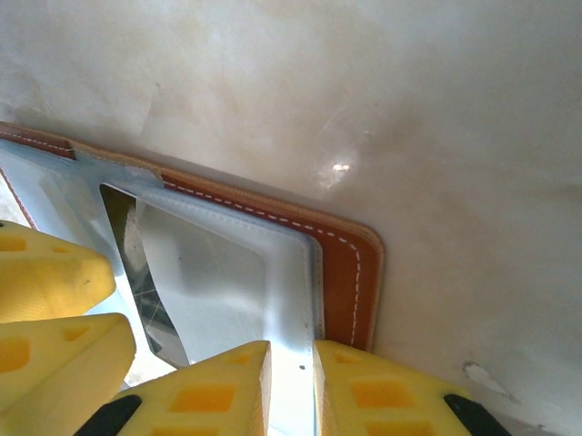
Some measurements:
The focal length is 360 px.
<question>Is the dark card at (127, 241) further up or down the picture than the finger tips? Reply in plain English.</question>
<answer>The dark card at (127, 241) is further up in the picture.</answer>
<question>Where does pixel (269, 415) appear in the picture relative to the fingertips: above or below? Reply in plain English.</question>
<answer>In the picture, pixel (269, 415) is below the fingertips.</answer>
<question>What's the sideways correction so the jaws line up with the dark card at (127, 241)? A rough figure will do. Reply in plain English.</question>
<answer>Roughly 2 inches to the left.</answer>
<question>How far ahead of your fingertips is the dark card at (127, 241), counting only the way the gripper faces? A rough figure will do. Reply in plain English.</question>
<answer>1 inch more.</answer>
